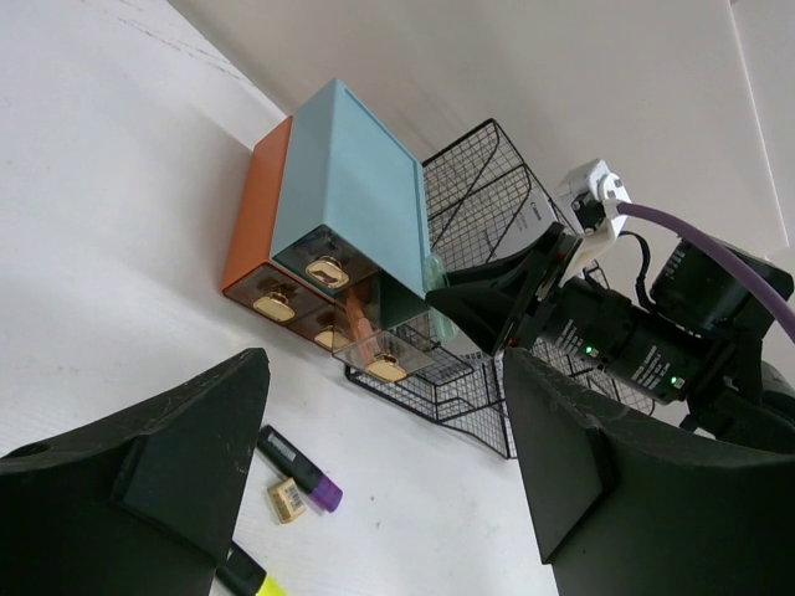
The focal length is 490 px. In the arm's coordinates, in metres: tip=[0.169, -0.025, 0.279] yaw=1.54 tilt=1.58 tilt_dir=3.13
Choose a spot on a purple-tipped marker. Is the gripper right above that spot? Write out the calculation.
Purple-tipped marker: pixel (293, 465)
Spot straight below the gripper: (23, 526)
Gap right in the picture ≈ 0.180 m
Gap up in the picture ≈ 0.091 m
Picture right, in the arm's axes = (cos(yaw), sin(yaw)) = (cos(1.54), sin(1.54)) = (0.031, 1.000)
Picture up, in the arm's axes = (-sin(yaw), cos(yaw)) = (-1.000, 0.031)
Move = gap right × picture right + gap up × picture up = 0.180 × (0.031, 1.000) + 0.091 × (-1.000, 0.031) = (-0.085, 0.183) m
Target = tip + move = (0.169, -0.025) + (-0.085, 0.183) = (0.084, 0.158) m
Length of the move = √((-0.085)² + 0.183²) = 0.202 m
Lined up (within 0.02 m)? 0.202 ≥ 0.02, so no
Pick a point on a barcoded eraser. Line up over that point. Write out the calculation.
Barcoded eraser: pixel (286, 497)
Spot straight below the gripper: (23, 526)
Gap right in the picture ≈ 0.179 m
Gap up in the picture ≈ 0.062 m
Picture right, in the arm's axes = (cos(yaw), sin(yaw)) = (cos(1.54), sin(1.54)) = (0.031, 1.000)
Picture up, in the arm's axes = (-sin(yaw), cos(yaw)) = (-1.000, 0.031)
Move = gap right × picture right + gap up × picture up = 0.179 × (0.031, 1.000) + 0.062 × (-1.000, 0.031) = (-0.056, 0.181) m
Target = tip + move = (0.169, -0.025) + (-0.056, 0.181) = (0.113, 0.156) m
Length of the move = √((-0.056)² + 0.181²) = 0.189 m
Lined up before moving (within 0.02 m)? 0.189 ≥ 0.02, so no
